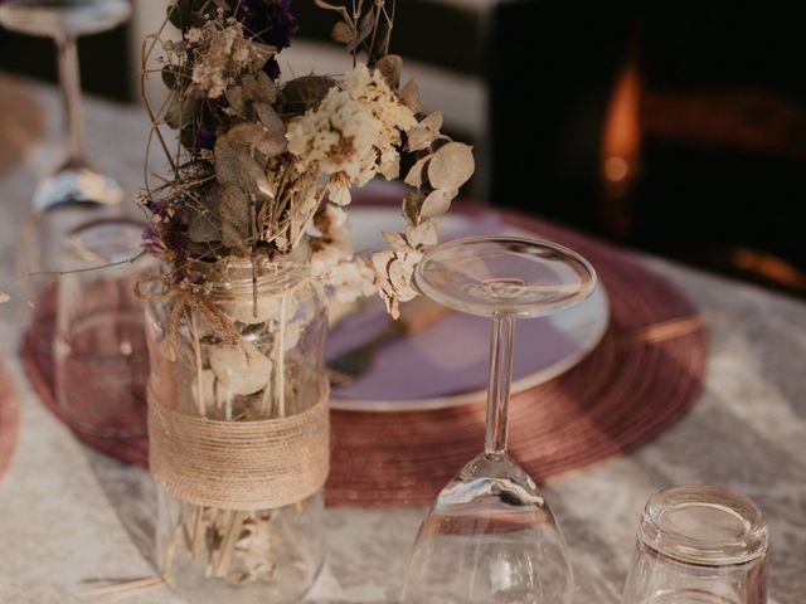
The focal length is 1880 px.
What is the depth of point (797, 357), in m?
1.055
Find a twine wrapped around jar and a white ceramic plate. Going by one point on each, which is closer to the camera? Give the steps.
Twine wrapped around jar: at (239, 457), depth ≈ 79.9 cm
White ceramic plate: at (454, 336), depth ≈ 104.0 cm
Compare the depths: 79.9 < 104.0
Closer to the camera: twine wrapped around jar
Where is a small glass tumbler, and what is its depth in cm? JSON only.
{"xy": [101, 331], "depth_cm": 104.3}
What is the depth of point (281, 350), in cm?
79.3
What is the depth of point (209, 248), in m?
0.762
